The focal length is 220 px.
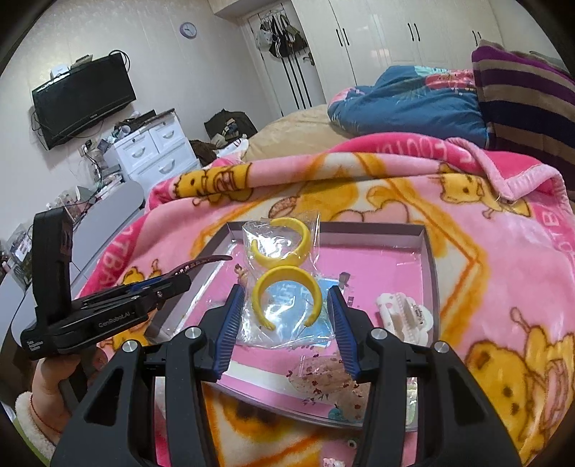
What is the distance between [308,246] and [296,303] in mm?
33

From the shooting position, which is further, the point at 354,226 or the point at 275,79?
the point at 275,79

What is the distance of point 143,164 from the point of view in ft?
3.70

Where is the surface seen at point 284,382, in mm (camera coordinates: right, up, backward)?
(-2, -139, -179)

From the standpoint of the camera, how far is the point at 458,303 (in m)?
0.18

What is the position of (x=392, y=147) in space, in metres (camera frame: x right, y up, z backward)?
(0.222, 0.188, -0.394)

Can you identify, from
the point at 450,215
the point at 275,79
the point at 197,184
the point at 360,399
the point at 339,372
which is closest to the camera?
the point at 360,399

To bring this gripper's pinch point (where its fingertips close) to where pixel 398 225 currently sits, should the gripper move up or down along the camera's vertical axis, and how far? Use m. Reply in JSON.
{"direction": "up", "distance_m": 0.051}

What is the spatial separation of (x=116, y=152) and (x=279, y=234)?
137.2cm

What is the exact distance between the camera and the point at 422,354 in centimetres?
6.4

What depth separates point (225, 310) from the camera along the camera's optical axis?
0.301ft

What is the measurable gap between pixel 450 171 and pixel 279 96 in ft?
10.63

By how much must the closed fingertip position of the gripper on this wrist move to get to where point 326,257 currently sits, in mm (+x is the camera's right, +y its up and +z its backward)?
(53, 9, -164)

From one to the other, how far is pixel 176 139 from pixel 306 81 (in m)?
2.16

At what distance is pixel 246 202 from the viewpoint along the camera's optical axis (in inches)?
18.68

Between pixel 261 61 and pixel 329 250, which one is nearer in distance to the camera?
pixel 329 250

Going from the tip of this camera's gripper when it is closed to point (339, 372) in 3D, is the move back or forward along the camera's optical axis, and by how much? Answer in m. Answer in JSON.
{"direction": "forward", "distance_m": 0.020}

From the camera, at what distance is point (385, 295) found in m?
0.20

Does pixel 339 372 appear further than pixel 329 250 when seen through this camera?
No

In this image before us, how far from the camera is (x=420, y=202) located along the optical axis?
0.32 m

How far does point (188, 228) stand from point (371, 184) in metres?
0.39

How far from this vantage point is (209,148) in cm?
155.2

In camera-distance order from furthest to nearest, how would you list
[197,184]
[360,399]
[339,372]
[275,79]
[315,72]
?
[275,79]
[315,72]
[197,184]
[339,372]
[360,399]

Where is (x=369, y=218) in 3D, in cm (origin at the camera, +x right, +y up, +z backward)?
(13.0, 2.9, -32.9)

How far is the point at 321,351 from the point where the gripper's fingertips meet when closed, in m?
0.11

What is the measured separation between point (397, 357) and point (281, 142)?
2.881 feet

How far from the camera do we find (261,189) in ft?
1.60
